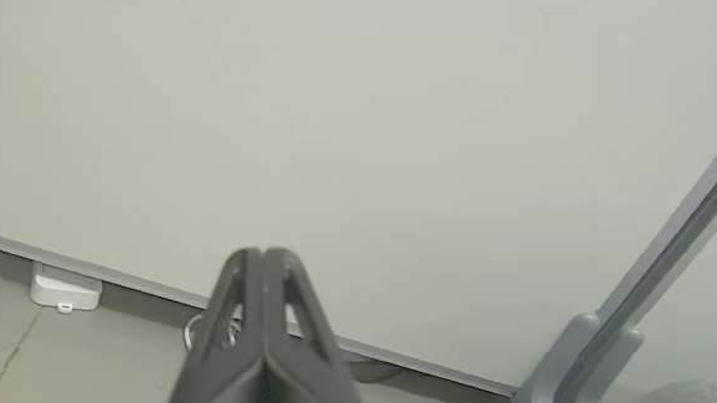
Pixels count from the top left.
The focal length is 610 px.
Query: What's the depth to point x=521, y=319, in cm?
Result: 92.5 cm or so.
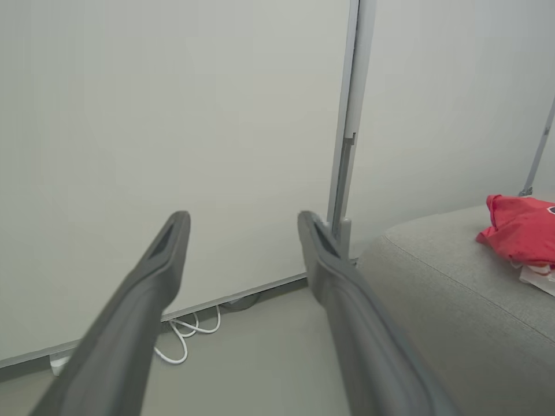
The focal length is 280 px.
Query: What's the depth to the red jersey @ x=541, y=239, in cm?
Result: 40.7 cm or so.
